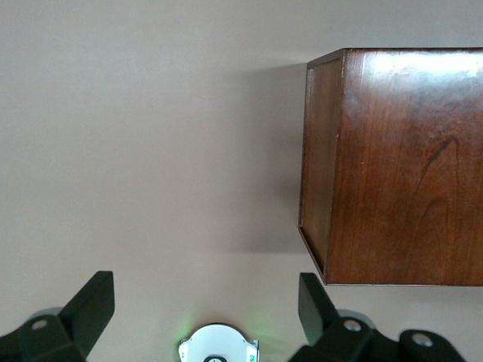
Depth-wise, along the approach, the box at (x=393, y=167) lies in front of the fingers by 27.7 cm.
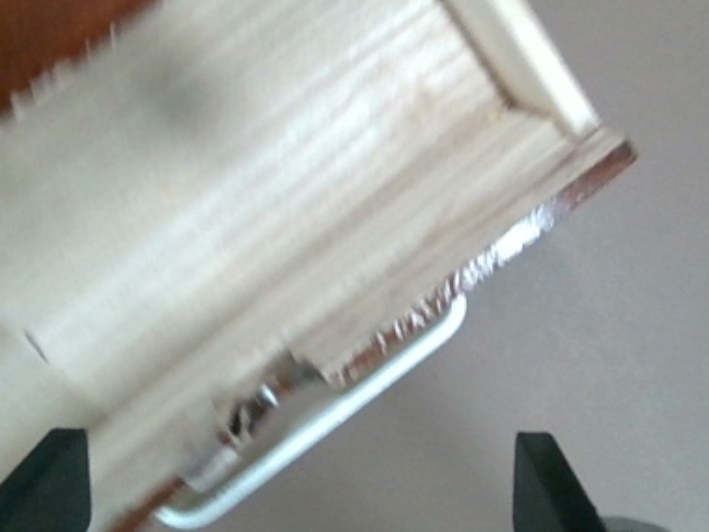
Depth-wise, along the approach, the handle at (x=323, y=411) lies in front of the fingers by 11.3 cm.
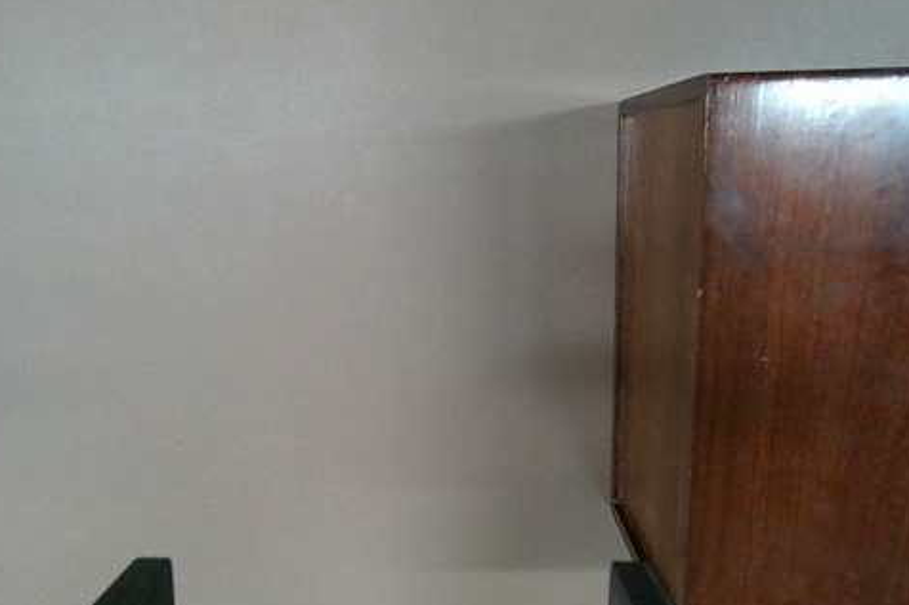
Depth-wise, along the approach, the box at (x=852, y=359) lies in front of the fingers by 24.2 cm.
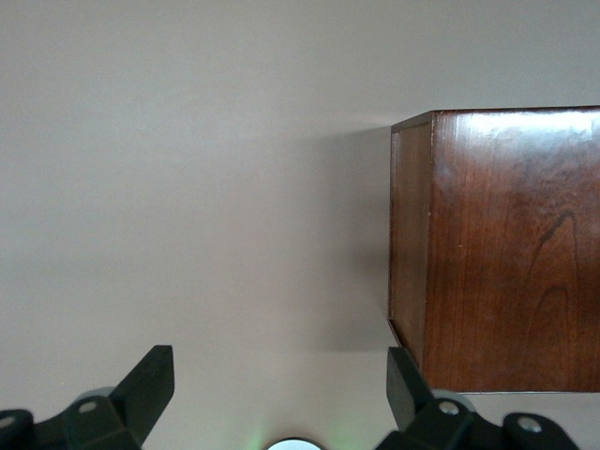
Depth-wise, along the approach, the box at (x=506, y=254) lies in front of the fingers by 25.6 cm.
